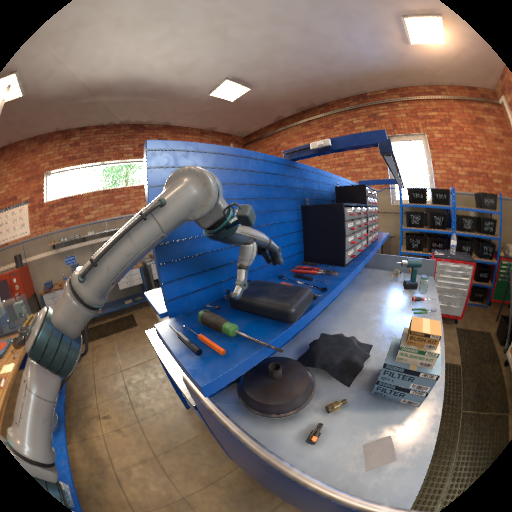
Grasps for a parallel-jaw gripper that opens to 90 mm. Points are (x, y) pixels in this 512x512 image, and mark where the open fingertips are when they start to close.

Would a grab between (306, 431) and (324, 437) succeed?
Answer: Yes

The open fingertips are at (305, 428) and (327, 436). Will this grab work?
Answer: Yes

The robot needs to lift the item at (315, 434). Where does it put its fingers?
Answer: [[307, 431], [323, 436]]

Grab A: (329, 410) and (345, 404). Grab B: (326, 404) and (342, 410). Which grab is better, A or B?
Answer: B

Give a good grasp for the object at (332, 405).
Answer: [[333, 400], [339, 415]]

